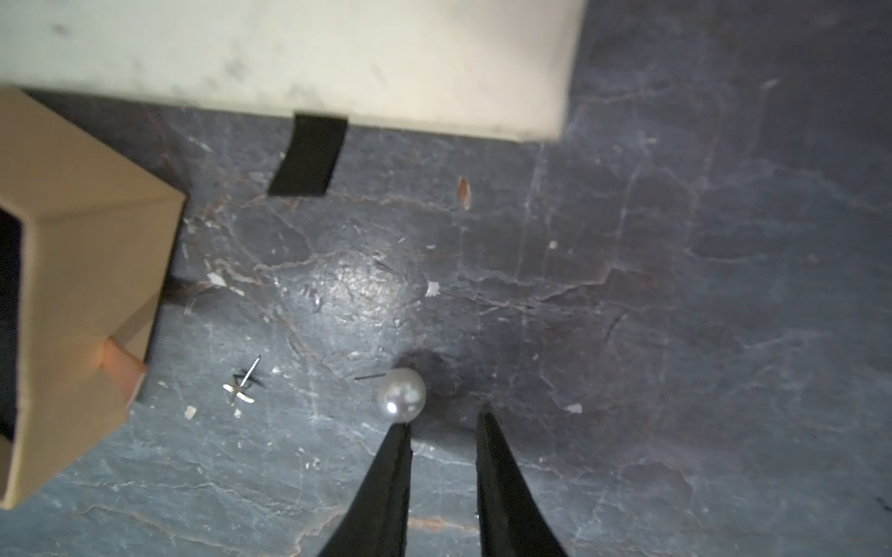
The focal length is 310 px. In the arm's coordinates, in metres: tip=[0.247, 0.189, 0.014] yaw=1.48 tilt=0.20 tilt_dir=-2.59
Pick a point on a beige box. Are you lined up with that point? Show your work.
Beige box: pixel (97, 213)
Spot straight below the gripper: (442, 434)
Offset right in the image: about -0.067 m
Offset up in the image: about 0.068 m
Image right, in the arm's axes = (cos(yaw), sin(yaw)) = (cos(1.48), sin(1.48)) = (0.091, 0.996)
Image up, in the arm's axes = (-sin(yaw), cos(yaw)) = (-0.996, 0.091)
Move = offset right * image right + offset up * image up = -0.067 * (0.091, 0.996) + 0.068 * (-0.996, 0.091) = (-0.074, -0.061) m
Goal = tip + move = (0.247, 0.189) + (-0.074, -0.061) = (0.173, 0.128) m
Distance to move = sqrt((-0.074)^2 + (-0.061)^2) = 0.096 m
Lined up (within 0.02 m)? 0.096 >= 0.02, so no
